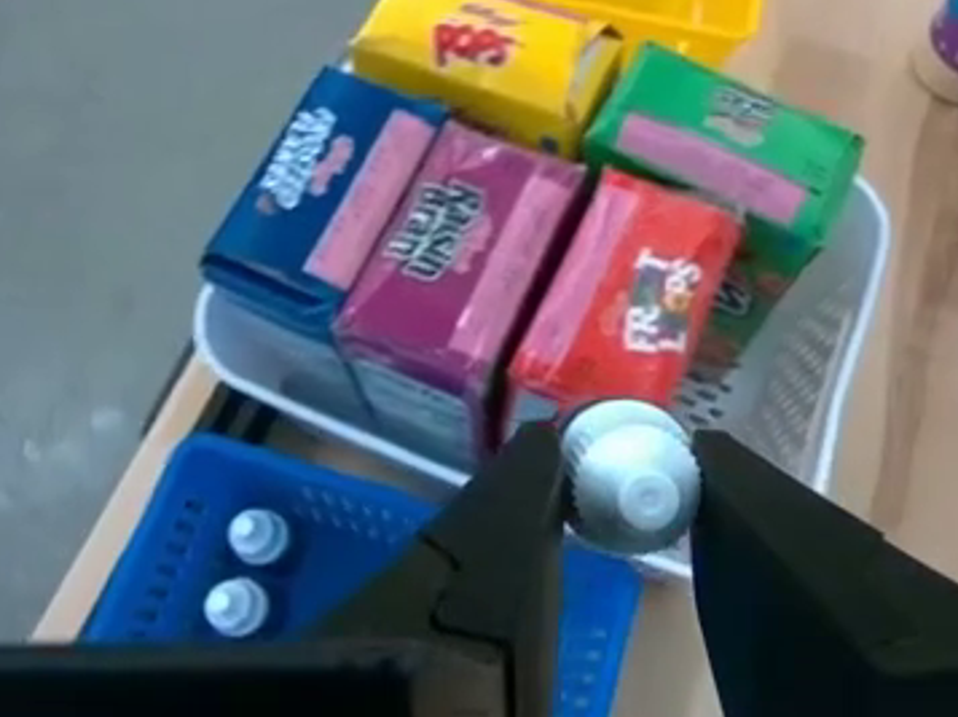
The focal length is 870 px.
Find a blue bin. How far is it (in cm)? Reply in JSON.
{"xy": [191, 602], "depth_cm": 28.0}
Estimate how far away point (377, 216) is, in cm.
23.1
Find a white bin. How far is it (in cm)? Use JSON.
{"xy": [819, 396], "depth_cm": 27.2}
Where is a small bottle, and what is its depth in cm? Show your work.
Position in the image: (631, 473)
Edges: (630, 401), (630, 554)
Span in the image = 554 − 401 = 153 px
Physical span ≈ 1.8 cm
Distance from the camera = focal length × physical span ÷ span in the image = 870 × 1.8 ÷ 153 = 10.2 cm
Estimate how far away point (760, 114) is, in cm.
24.7
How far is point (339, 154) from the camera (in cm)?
23.5
